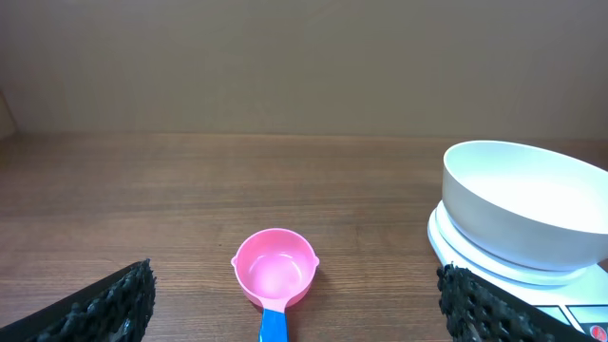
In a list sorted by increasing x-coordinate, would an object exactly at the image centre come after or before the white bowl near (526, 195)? Before.
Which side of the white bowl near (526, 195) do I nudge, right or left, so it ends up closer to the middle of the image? Right.
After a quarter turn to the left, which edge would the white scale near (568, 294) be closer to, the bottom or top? Top.
